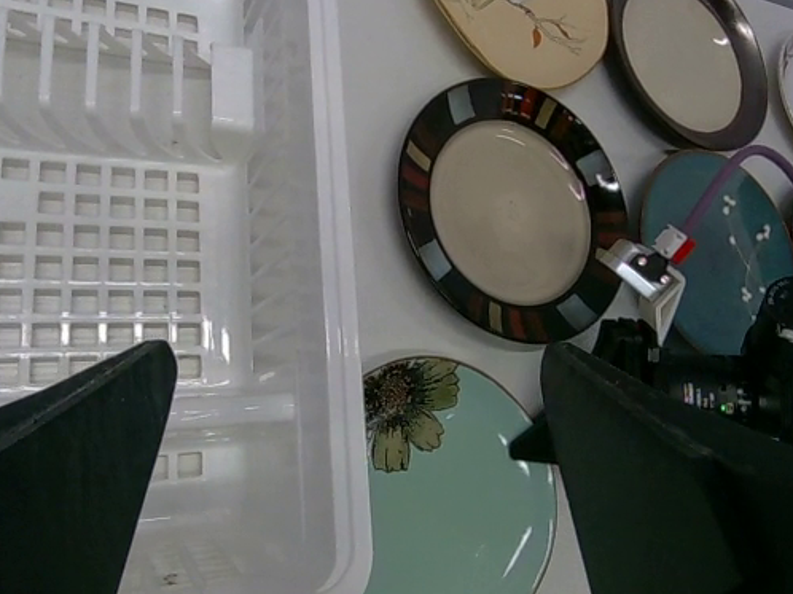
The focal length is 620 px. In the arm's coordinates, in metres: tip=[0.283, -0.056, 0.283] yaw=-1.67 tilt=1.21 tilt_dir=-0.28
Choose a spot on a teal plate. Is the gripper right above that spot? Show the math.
Teal plate: at (459, 500)
Where the gripper would land: (220, 405)
Offset right in the image: about 0.192 m
Offset up in the image: about -0.050 m
Image right, in the arm's axes = (cos(yaw), sin(yaw)) = (cos(-1.67), sin(-1.67)) = (-0.099, -0.995)
Image up, in the arm's axes = (-sin(yaw), cos(yaw)) = (0.995, -0.099)
Move = offset right * image right + offset up * image up = 0.192 * (-0.099, -0.995) + (-0.050) * (0.995, -0.099) = (-0.069, -0.186) m
Target = tip + move = (0.283, -0.056) + (-0.069, -0.186) = (0.214, -0.242) m
Length of the move = sqrt((-0.069)^2 + (-0.186)^2) = 0.198 m
Lined up (within 0.02 m)? 0.198 >= 0.02, so no
